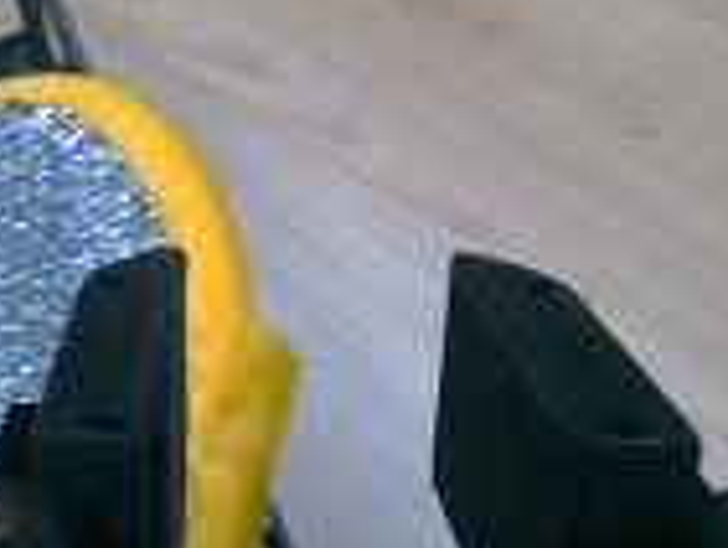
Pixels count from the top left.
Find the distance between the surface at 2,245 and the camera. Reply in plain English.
I'd say 0.163 m.
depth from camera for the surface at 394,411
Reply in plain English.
Maybe 0.276 m.
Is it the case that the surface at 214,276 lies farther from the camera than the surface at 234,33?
No
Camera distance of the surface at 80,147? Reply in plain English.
The surface at 80,147 sits about 0.159 m away.
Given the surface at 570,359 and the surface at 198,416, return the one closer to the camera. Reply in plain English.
Pretty sure it's the surface at 570,359.
